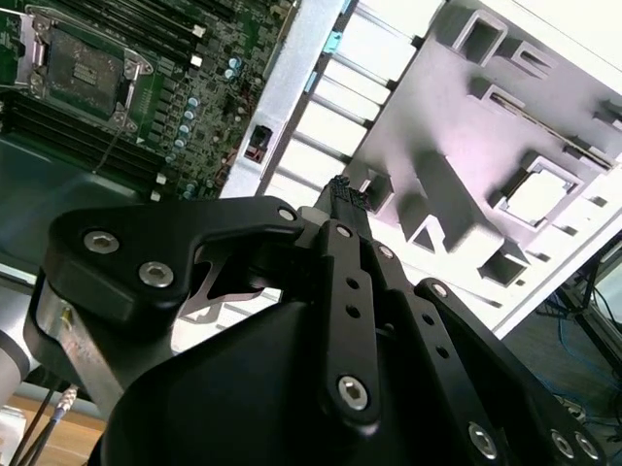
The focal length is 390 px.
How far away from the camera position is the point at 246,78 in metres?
0.321

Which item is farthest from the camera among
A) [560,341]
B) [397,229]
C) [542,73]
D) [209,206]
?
[560,341]

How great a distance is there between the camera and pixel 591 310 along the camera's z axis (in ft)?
3.778

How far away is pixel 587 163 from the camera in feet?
1.114

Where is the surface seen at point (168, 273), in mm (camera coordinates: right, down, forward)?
(-27, 8, 75)

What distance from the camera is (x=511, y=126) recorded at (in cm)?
34.9

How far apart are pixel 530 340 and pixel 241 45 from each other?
5.881 feet

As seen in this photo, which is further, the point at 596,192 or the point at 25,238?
the point at 596,192

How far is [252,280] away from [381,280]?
0.121 feet

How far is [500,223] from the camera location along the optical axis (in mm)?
404

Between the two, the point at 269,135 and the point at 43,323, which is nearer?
the point at 43,323

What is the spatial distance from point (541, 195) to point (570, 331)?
1.599 metres

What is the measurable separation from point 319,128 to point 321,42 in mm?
193

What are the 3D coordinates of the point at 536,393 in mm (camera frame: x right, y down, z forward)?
(52, 37, 88)

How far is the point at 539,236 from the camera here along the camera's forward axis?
41.6 cm

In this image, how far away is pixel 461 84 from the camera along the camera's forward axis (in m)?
0.332

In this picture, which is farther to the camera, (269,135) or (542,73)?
(542,73)

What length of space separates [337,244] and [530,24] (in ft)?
1.019

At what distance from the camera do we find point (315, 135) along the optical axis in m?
0.367

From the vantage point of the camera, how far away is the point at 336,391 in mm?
62

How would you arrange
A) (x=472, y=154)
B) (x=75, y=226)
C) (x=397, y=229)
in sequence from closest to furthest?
1. (x=75, y=226)
2. (x=472, y=154)
3. (x=397, y=229)

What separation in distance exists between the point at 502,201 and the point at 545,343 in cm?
161.8

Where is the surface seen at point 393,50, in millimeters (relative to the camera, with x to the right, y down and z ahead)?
(71, -153, 325)
